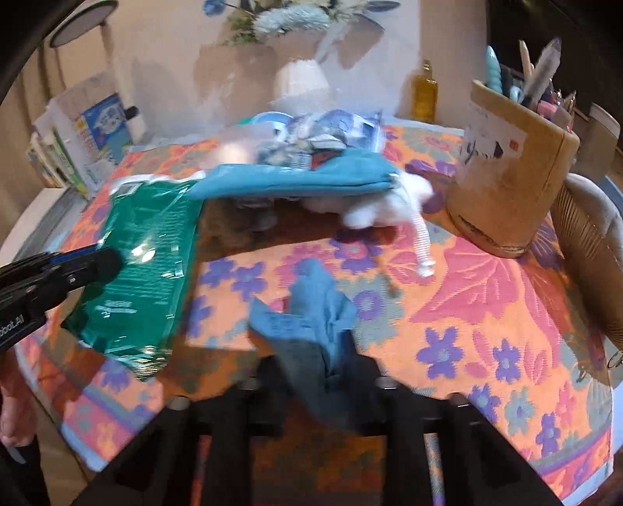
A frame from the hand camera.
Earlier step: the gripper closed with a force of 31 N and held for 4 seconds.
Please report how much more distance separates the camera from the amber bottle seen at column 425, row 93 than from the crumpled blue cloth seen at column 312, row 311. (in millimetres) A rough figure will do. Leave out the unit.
182
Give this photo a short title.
Gripper over a cluttered floral table
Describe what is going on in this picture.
A dark gripper at the bottom of the view is at a piece of blue fabric over a table with a bright floral cover. Behind it are a green packet, a pile of soft items and a container of pens, with a vase of flowers at the back. Part of another black gripper and a person's hand show at the left edge.
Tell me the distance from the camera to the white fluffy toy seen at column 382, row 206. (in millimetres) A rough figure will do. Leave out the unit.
144
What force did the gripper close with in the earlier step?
It closed with a force of 31 N.
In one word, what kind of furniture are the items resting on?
Table
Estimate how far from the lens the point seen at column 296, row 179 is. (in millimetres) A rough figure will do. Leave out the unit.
126
